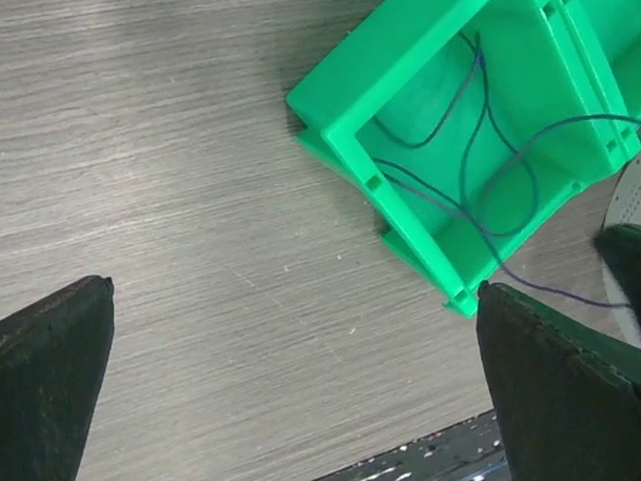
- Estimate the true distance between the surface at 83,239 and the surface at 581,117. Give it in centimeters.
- approximately 25.9 cm
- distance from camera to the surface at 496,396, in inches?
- approximately 5.4 in
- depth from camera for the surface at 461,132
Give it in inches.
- approximately 14.7 in
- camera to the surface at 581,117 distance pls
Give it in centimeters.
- approximately 31.4 cm
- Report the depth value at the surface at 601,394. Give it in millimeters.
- approximately 89 mm
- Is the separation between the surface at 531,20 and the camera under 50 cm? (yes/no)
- yes
